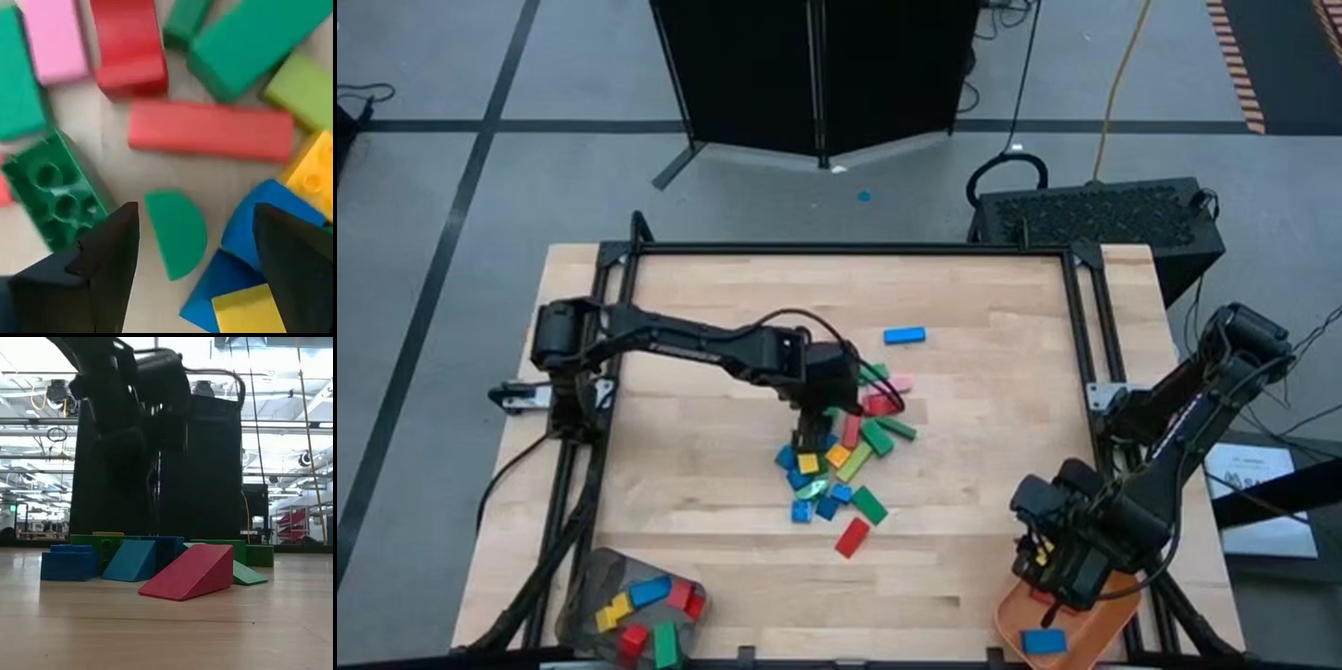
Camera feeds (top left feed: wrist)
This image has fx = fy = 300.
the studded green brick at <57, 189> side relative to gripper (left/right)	left
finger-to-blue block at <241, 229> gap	3.2 centimetres
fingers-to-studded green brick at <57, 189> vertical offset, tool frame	up: 0.2 centimetres
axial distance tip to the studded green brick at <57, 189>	2.4 centimetres
